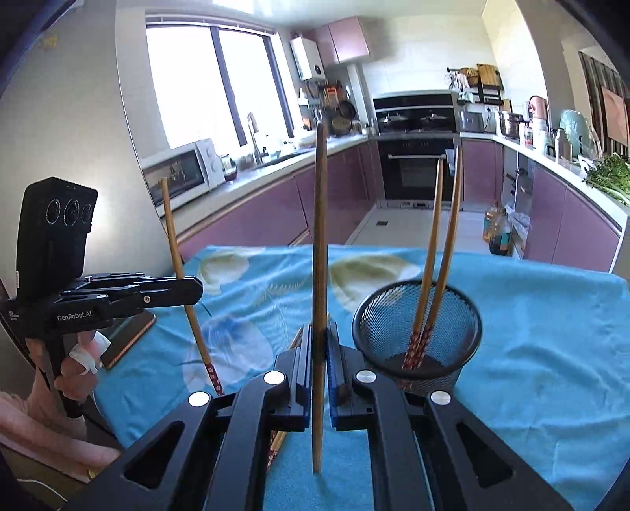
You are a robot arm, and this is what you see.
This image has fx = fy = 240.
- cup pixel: x=384, y=331
